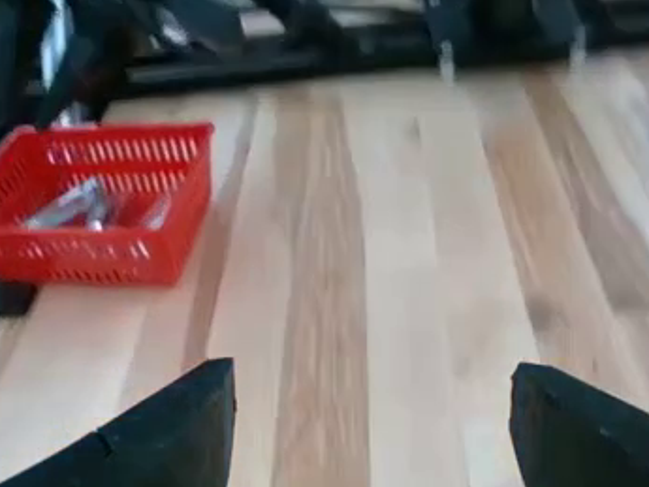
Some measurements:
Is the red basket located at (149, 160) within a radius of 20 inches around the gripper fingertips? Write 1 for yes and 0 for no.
1
